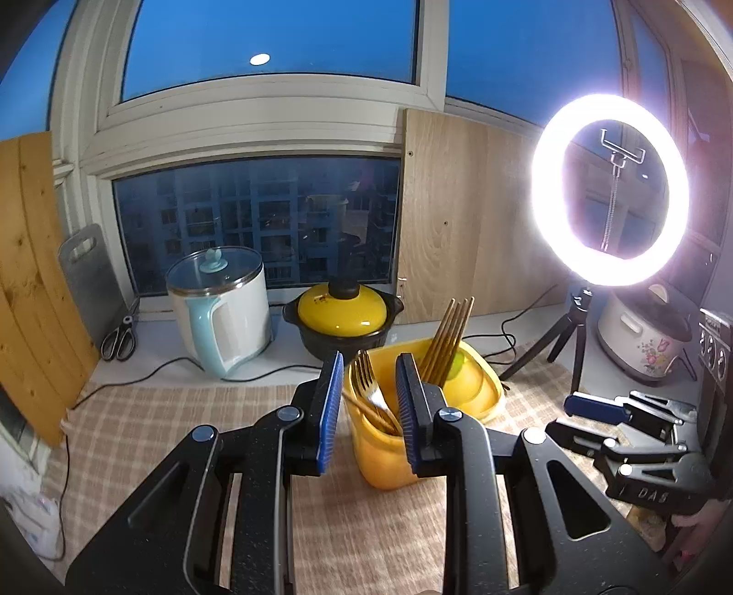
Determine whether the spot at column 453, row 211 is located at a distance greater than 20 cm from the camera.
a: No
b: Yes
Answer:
b
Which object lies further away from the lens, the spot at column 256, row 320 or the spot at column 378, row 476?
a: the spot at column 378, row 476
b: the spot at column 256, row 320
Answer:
b
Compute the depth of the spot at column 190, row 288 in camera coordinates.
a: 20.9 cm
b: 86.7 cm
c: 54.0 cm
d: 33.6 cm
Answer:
d
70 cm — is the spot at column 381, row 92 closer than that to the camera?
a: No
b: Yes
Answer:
b
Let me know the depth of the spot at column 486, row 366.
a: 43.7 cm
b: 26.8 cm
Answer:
b
